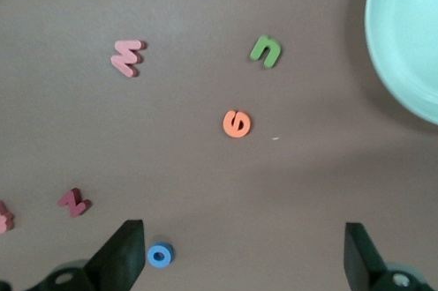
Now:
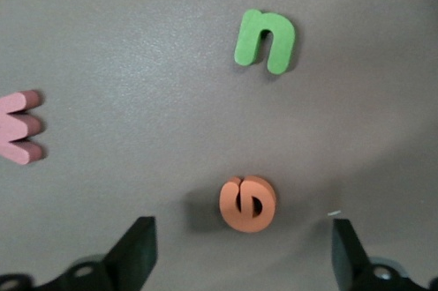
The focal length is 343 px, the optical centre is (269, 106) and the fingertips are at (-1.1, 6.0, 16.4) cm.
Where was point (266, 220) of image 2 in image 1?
[243, 132]
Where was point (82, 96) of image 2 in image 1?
[167, 51]
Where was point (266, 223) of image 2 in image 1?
[243, 134]
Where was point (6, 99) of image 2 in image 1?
[131, 42]
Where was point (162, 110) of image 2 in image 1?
[207, 68]
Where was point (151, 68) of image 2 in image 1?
[208, 47]
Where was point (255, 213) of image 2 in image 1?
[239, 128]
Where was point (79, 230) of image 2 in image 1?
[144, 117]
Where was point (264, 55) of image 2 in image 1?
[263, 57]
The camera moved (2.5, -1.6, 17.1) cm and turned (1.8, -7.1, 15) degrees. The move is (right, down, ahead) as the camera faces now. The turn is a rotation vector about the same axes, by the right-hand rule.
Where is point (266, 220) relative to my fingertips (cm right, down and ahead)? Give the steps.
Same point in image 1: (243, 132)
Lens distortion: small
Corrected for the turn = (243, 132) rotated by (-1.8, 7.1, -15) degrees = (294, 143)
Parallax in y = 143 - 220 = -77 px
Pixels from centre = 143 - 106 = 37 px
Depth = (focal length * move down - pixels from centre * move ahead) / parallax = (343 * (-1.6) - 37 * 17.1) / (-77) = (-548.8 - 632.7) / (-77) = -1181.5 / (-77) = 15.3 cm
Right of the camera = (x - centre x) * depth / focal length = (266 - 269) * 15.3 / 343 = -0.1 cm
Down from the camera = (y - centre y) * depth / focal length = (220 - 106) * 15.3 / 343 = 5.1 cm
Offset = (right, down, depth) - fingertips = (-0.1, 5.1, 15.3) - (-1.1, 6.0, 16.4) = (1.0, -0.9, -1.1) cm
If I closed now, would that point be between the fingertips? yes
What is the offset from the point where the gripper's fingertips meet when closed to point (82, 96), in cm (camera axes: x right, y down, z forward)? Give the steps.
Same point in image 1: (167, 51)
Lens distortion: small
Corrected for the turn = (167, 51) rotated by (-1.8, 7.1, -15) degrees = (203, 85)
Parallax in x = 203 - 82 = 121 px
Pixels from centre = 203 - 269 = -66 px
Depth = (focal length * move right - pixels from centre * move ahead) / parallax = (343 * 2.5 - (-66) * 17.1) / 121 = (857.5 - (-1128.6)) / 121 = 1986.1 / 121 = 16.4 cm
Right of the camera = (x - centre x) * depth / focal length = (82 - 269) * 16.4 / 343 = -8.9 cm
Down from the camera = (y - centre y) * depth / focal length = (96 - 106) * 16.4 / 343 = -0.5 cm
Offset = (right, down, depth) - fingertips = (-8.9, -0.5, 16.4) - (-1.1, 6.0, 16.4) = (-7.8, -6.5, 0.0) cm
If I closed now, would that point be between the fingertips? no
